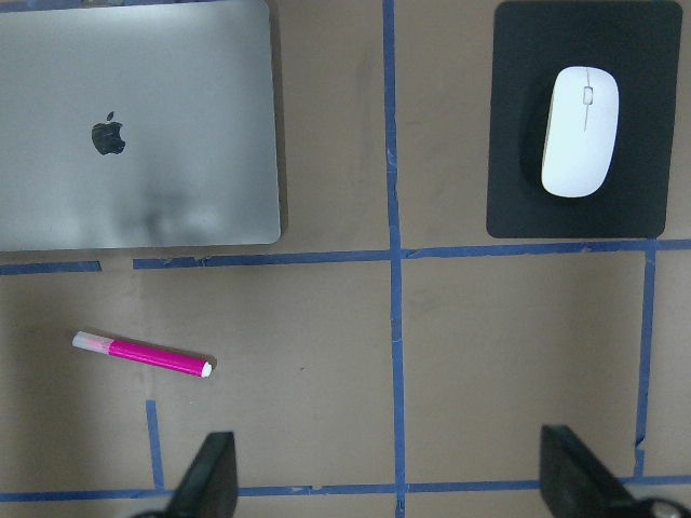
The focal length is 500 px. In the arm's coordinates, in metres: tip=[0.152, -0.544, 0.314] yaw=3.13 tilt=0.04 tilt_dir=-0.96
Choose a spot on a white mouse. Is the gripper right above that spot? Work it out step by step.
White mouse: at (584, 108)
Spot straight below the gripper: (369, 293)
Offset right in the image ≈ 0.185 m
Offset up in the image ≈ 0.160 m
Image right, in the arm's axes = (cos(yaw), sin(yaw)) = (cos(3.13), sin(3.13)) = (-1.000, 0.012)
Image up, in the arm's axes = (-sin(yaw), cos(yaw)) = (-0.012, -1.000)
Move = offset right × image right + offset up × image up = 0.185 × (-1.000, 0.012) + 0.160 × (-0.012, -1.000) = (-0.187, -0.158) m
Target = tip + move = (0.152, -0.544) + (-0.187, -0.158) = (-0.035, -0.702) m
Distance to move = √((-0.187)² + (-0.158)²) = 0.245 m
Lined up (within 0.02 m)? 0.245 ≥ 0.02, so no
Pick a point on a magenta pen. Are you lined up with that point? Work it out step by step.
Magenta pen: at (168, 360)
Spot straight below the gripper: (369, 293)
Offset right in the image ≈ -0.195 m
Offset up in the image ≈ -0.062 m
Image right, in the arm's axes = (cos(yaw), sin(yaw)) = (cos(3.13), sin(3.13)) = (-1.000, 0.012)
Image up, in the arm's axes = (-sin(yaw), cos(yaw)) = (-0.012, -1.000)
Move = offset right × image right + offset up × image up = -0.195 × (-1.000, 0.012) + (-0.062) × (-0.012, -1.000) = (0.196, 0.060) m
Target = tip + move = (0.152, -0.544) + (0.196, 0.060) = (0.348, -0.484) m
Distance to move = √(0.196² + 0.060²) = 0.205 m
Lined up (within 0.02 m)? 0.205 ≥ 0.02, so no
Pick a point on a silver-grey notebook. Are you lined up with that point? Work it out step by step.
Silver-grey notebook: at (137, 121)
Spot straight below the gripper: (369, 293)
Offset right in the image ≈ -0.206 m
Offset up in the image ≈ 0.163 m
Image right, in the arm's axes = (cos(yaw), sin(yaw)) = (cos(3.13), sin(3.13)) = (-1.000, 0.012)
Image up, in the arm's axes = (-sin(yaw), cos(yaw)) = (-0.012, -1.000)
Move = offset right × image right + offset up × image up = -0.206 × (-1.000, 0.012) + 0.163 × (-0.012, -1.000) = (0.204, -0.165) m
Target = tip + move = (0.152, -0.544) + (0.204, -0.165) = (0.356, -0.709) m
Distance to move = √(0.204² + (-0.165)²) = 0.262 m
Lined up (within 0.02 m)? 0.262 ≥ 0.02, so no
